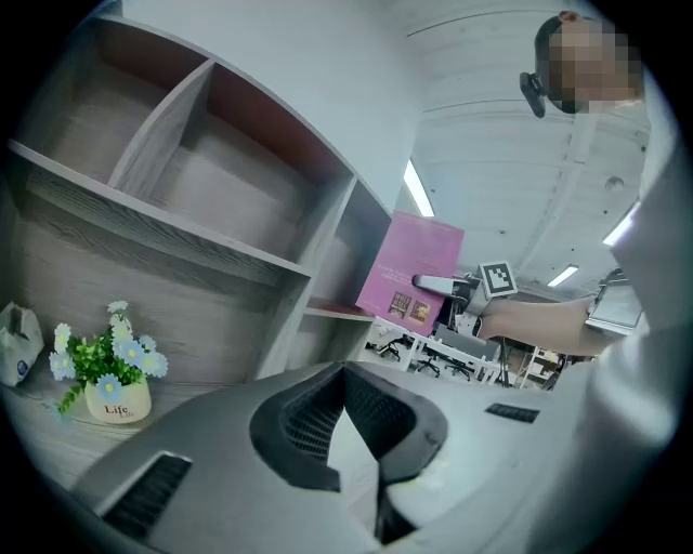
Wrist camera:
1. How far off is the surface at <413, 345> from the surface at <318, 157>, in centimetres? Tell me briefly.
Taking depth into account, the surface at <318, 157> and the surface at <413, 345> are 264.1 centimetres apart.
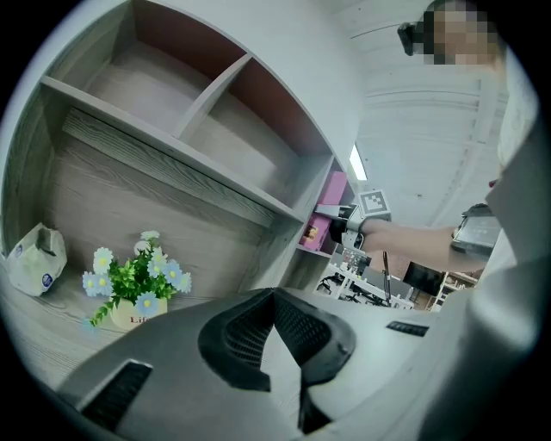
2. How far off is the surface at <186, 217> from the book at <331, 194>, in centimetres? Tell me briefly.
Taking depth into account, the book at <331, 194> and the surface at <186, 217> are 40.5 centimetres apart.
